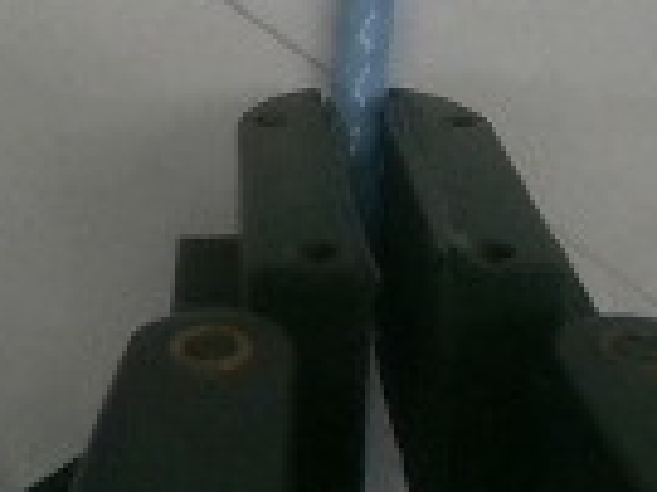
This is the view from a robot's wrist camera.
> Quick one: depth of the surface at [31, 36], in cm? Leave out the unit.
10.9
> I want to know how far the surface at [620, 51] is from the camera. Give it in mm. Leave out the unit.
109
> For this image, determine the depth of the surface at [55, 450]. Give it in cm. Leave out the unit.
11.5
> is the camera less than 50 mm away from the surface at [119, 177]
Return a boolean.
False
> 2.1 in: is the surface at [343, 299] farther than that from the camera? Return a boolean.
True
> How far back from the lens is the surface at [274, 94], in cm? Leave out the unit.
11.0
